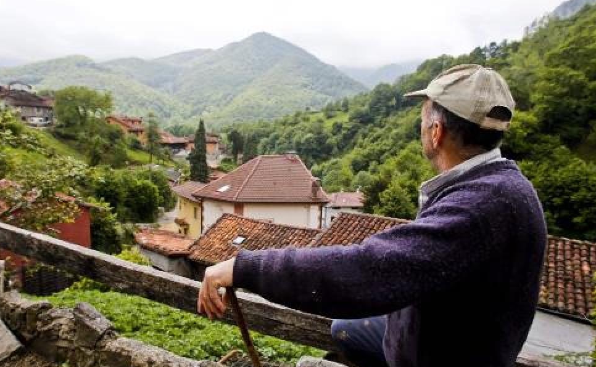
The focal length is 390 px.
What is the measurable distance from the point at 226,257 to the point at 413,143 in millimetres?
50280

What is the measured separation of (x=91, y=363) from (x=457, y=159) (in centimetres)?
295

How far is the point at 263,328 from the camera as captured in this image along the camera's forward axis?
2.21 m

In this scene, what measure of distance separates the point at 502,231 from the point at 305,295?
0.58m

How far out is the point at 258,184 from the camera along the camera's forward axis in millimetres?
25168

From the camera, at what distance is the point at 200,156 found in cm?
5418

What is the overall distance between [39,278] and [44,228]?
9.79 meters

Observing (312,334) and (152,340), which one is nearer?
(312,334)

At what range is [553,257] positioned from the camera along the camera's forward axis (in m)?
12.1

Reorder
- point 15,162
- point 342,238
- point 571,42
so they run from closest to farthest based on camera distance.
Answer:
point 15,162
point 342,238
point 571,42

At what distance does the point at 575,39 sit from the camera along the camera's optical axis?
52.6 meters

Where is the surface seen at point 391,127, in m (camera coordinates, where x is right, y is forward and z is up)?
(18.65, 78.35, 11.39)

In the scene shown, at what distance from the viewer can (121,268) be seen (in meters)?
2.76

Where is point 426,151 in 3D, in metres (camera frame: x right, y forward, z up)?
(0.46, 1.42, 0.12)

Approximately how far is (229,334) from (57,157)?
4289 millimetres

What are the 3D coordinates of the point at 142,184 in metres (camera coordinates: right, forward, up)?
(-14.95, 36.79, -0.07)

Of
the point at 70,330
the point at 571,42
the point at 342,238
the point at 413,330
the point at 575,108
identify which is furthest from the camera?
the point at 571,42

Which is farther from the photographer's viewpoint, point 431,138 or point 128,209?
point 128,209

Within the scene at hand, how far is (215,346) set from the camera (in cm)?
501

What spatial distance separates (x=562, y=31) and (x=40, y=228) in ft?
294

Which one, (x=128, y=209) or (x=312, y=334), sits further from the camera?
(x=128, y=209)

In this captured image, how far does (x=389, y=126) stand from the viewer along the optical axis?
7914cm

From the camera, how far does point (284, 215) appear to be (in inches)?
977
